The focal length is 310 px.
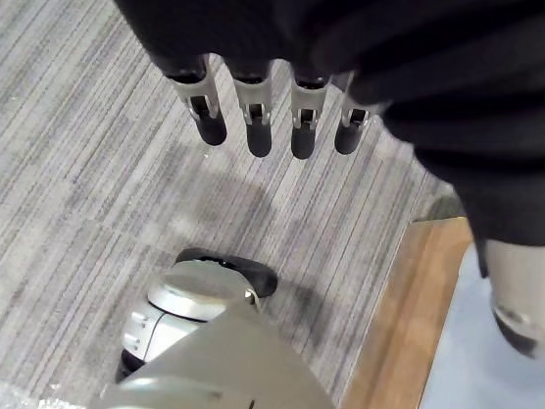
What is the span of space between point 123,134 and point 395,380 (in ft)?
2.09

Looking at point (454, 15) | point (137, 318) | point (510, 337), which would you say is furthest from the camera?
point (137, 318)

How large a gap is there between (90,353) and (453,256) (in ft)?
2.09

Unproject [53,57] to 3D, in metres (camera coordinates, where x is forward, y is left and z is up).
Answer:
(0.549, 0.366, 0.246)

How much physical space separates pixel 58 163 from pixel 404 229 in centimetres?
67.5

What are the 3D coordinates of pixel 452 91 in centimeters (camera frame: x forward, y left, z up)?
(6.6, -3.9, 2.4)

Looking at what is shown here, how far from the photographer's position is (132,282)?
1.765ft

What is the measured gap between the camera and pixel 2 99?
20.74 inches

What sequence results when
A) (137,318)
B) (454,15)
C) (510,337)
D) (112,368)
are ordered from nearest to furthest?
(454,15)
(510,337)
(137,318)
(112,368)

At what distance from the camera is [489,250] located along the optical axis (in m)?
0.10

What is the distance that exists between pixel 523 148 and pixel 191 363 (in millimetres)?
146

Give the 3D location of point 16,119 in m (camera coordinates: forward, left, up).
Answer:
(0.528, 0.414, 0.137)

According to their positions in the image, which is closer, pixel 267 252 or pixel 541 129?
pixel 541 129

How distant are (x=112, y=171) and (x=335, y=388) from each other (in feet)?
1.95

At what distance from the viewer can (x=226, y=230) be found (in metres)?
0.58

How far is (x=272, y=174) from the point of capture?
2.008 ft

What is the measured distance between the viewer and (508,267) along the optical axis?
9.9 centimetres

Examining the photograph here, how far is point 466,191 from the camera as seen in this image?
8.1 cm

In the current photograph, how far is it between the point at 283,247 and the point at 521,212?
1.736ft

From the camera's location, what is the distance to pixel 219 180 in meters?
0.59

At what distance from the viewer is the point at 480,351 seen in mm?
391

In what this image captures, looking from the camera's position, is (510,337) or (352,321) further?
(352,321)

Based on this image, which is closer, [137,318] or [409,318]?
[137,318]
